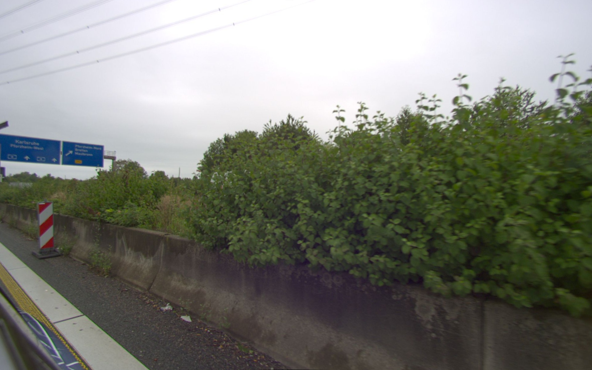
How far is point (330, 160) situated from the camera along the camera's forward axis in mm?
2858

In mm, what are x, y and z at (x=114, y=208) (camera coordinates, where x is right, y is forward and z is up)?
(-3653, 6358, -499)

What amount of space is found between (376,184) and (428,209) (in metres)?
0.42

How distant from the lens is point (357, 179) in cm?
271

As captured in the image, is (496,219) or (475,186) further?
(475,186)

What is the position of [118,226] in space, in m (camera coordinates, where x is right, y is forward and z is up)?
(-3.09, 5.52, -0.74)

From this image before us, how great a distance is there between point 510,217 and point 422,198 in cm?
49

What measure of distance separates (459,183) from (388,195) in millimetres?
576

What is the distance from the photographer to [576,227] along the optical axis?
156 centimetres

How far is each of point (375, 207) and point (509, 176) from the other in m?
0.95

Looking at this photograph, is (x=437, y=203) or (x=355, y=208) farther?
(x=355, y=208)

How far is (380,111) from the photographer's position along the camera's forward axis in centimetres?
262

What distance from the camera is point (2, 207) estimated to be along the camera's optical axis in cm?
1565

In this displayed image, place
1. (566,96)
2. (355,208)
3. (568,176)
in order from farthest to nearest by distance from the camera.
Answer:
(355,208) → (566,96) → (568,176)

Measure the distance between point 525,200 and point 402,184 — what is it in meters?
0.74

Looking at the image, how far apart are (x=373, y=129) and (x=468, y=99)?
0.80 m

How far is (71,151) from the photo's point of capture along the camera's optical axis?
56.5 m

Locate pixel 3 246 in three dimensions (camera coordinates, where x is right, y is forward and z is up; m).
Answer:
(-7.67, 8.19, -1.62)

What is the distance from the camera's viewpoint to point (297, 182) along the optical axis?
2874 millimetres

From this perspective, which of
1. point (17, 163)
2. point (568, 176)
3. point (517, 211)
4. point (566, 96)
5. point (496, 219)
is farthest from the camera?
point (17, 163)

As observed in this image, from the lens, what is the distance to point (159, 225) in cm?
570

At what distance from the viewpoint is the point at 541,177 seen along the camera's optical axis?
1.82 meters
